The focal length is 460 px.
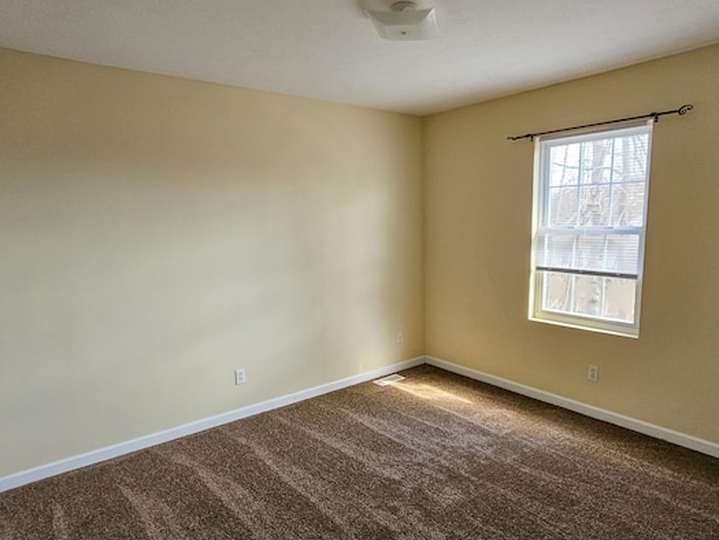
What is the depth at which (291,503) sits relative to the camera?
241 centimetres

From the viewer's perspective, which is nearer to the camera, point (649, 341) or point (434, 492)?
point (434, 492)

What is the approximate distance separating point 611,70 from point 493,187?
1180 mm

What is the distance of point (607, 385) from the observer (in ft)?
10.6

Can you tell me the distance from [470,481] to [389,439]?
693mm

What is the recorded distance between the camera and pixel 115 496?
2521 millimetres

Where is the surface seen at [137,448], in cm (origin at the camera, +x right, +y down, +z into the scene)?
(-146, 118, 306)

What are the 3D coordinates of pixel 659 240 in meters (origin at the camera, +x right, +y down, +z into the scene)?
(1.92, -0.19, 2.87)

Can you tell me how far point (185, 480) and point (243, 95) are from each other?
2.57 metres

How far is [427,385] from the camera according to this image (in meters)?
4.10

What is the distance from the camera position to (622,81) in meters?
3.01

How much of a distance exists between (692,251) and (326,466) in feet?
8.47

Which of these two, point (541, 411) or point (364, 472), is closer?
point (364, 472)

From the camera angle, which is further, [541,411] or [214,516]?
[541,411]

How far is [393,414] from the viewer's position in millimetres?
3494

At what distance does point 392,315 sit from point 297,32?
270 centimetres

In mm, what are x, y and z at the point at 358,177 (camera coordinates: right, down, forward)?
(-7, -806, 4075)

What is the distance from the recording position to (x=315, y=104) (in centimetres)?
375

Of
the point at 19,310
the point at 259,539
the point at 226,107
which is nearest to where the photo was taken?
the point at 259,539

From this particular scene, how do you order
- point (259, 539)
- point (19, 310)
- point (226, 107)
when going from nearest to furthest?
1. point (259, 539)
2. point (19, 310)
3. point (226, 107)

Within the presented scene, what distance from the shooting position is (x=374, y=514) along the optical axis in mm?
2287

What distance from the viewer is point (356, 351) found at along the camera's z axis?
4198 mm

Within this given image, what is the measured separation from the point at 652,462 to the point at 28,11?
4.01 metres
